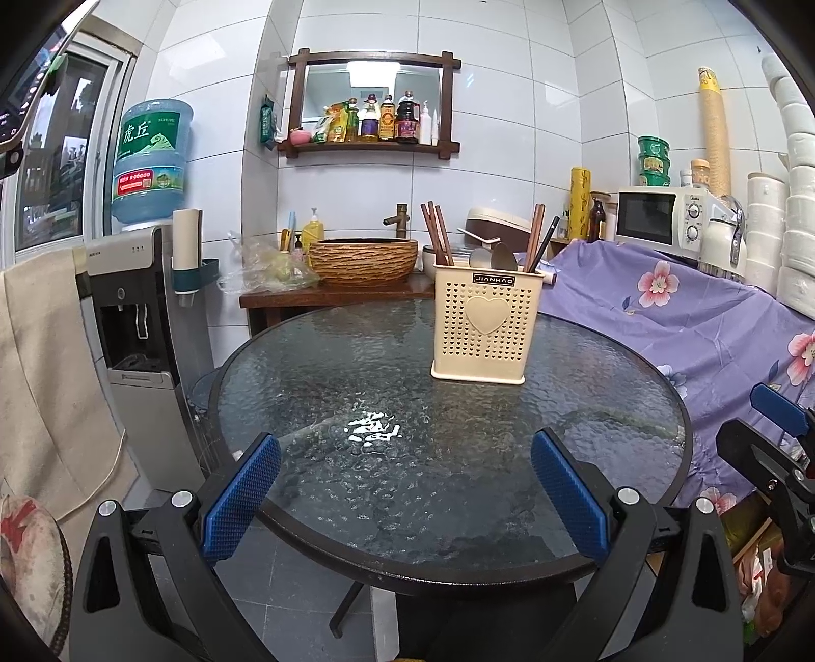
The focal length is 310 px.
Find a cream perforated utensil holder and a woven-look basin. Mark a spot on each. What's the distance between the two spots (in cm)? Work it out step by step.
Cream perforated utensil holder: pixel (485, 309), depth ≈ 38.5 cm
Woven-look basin: pixel (337, 260), depth ≈ 93.1 cm
Offset across the image ≈ 37.7 cm
Depth offset = 93.1 − 38.5 = 54.6 cm
Straight-line distance = √(offset across the image² + depth offset²) = √(37.7² + 54.6²) = 66.4 cm
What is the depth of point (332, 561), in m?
0.18
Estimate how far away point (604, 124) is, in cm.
100.3
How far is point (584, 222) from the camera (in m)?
1.18
